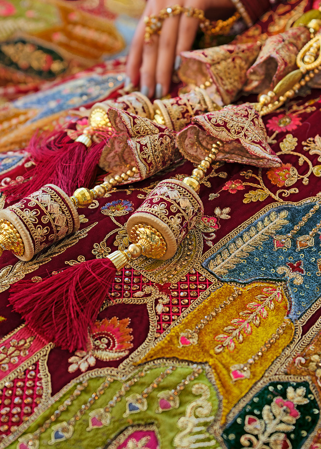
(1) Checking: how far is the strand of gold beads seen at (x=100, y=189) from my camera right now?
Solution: That's 12.5 inches.
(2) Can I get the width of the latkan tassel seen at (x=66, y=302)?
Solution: Probably around 1.6 inches.
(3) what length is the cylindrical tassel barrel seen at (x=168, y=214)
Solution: Estimated 1.6 inches.
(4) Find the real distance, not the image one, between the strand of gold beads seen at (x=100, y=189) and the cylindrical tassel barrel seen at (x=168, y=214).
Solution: 2.1 inches
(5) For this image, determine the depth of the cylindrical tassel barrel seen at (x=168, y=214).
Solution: Its depth is about 11.2 inches.
